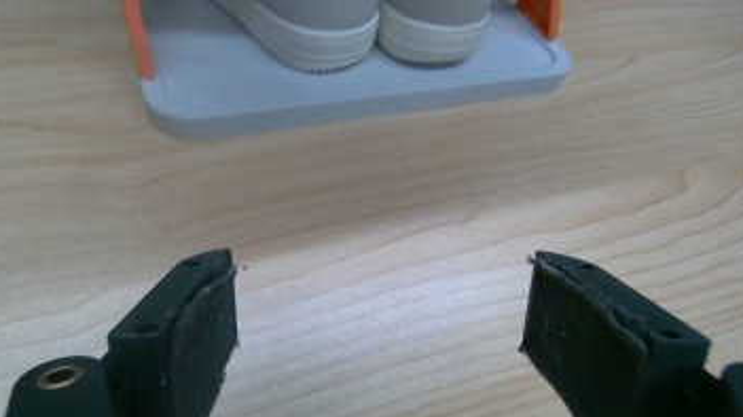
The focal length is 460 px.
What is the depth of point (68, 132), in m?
0.200
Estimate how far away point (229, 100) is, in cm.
21.3
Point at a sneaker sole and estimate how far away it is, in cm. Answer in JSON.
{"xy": [422, 43], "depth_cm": 23.2}
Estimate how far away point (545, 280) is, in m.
0.087
